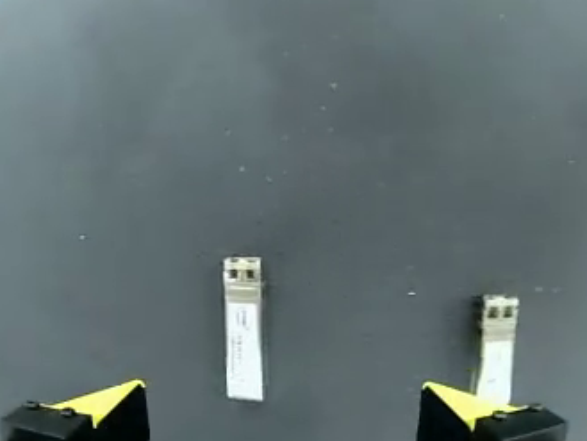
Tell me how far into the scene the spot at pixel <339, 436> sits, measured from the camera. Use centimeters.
about 12.9 centimeters
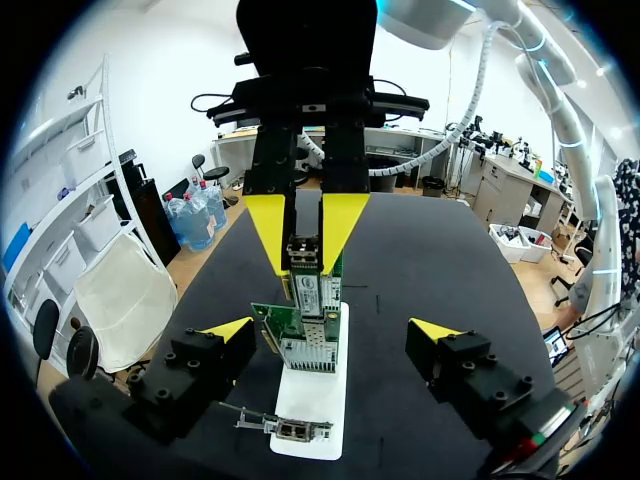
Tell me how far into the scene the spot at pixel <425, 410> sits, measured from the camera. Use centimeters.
about 17.8 centimeters
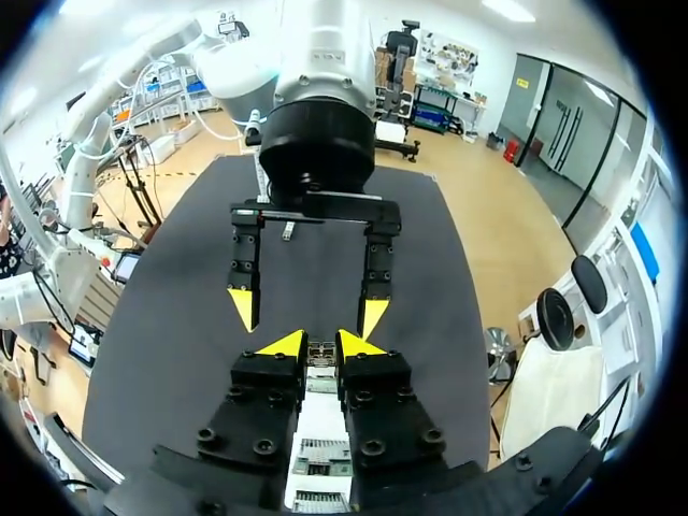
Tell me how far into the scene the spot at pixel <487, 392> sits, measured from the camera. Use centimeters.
about 23.7 centimeters
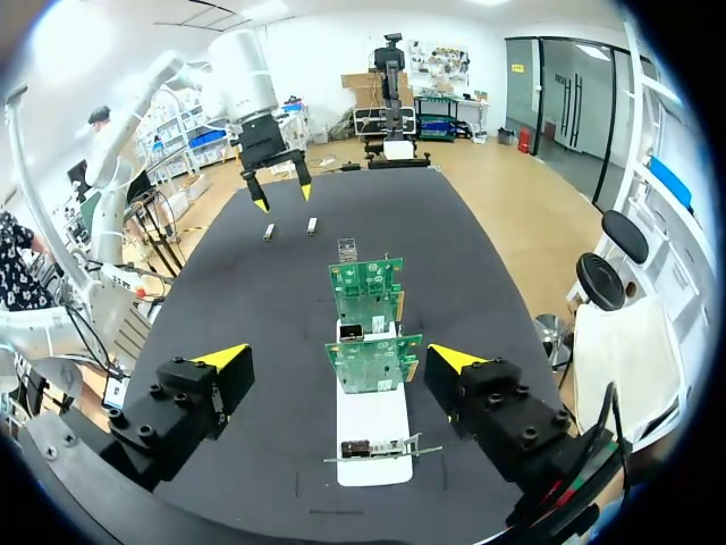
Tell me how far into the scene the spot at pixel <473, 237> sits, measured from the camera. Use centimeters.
about 42.8 centimeters
